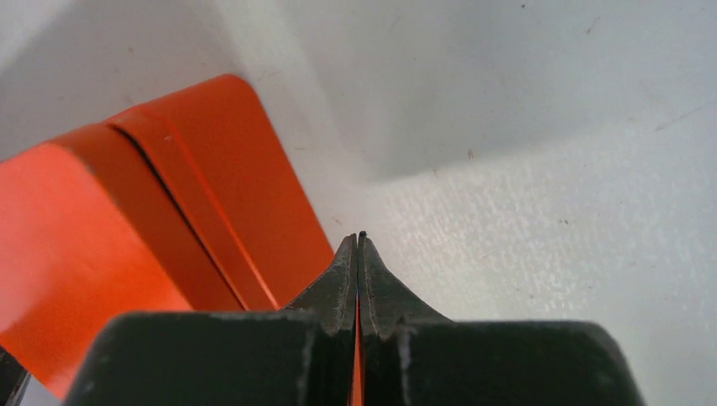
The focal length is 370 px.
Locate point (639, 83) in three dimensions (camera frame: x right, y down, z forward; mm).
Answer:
(88, -38, 114)

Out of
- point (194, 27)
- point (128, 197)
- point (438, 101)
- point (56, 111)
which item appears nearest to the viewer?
point (128, 197)

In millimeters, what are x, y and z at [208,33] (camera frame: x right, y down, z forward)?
(-67, -75, 159)

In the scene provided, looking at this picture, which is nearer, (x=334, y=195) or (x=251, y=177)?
(x=251, y=177)

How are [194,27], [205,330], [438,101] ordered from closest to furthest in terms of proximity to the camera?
[205,330] → [438,101] → [194,27]

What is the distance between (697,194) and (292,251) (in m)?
0.157

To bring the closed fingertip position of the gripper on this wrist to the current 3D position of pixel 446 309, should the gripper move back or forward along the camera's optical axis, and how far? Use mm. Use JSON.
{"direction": "forward", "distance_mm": 43}

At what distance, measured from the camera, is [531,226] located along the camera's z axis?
0.496 feet

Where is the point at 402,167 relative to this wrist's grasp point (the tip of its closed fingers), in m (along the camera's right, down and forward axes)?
(0.020, -0.032, 0.009)

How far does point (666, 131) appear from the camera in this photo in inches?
4.62

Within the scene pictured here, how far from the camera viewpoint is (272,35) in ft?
0.489

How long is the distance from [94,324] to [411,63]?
164mm

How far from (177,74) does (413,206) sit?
131 millimetres

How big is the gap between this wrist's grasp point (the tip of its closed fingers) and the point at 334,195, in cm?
3.9

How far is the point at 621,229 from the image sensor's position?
139 mm

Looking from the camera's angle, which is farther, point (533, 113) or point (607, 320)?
point (607, 320)

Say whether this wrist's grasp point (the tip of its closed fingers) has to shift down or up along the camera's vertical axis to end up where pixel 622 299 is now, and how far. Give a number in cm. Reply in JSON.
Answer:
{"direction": "down", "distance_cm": 2.4}

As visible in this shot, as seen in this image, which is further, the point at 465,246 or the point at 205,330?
the point at 465,246

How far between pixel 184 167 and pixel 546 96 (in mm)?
129

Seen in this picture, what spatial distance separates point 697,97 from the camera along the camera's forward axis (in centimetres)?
11.0

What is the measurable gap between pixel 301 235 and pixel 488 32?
0.117m

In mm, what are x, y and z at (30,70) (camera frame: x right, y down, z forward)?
(-195, -78, 213)

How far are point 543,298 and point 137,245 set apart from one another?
16.6cm

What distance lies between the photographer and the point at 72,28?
0.185m

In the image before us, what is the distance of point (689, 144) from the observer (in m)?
0.117

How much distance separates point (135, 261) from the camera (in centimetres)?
11.9

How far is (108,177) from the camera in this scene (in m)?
0.109
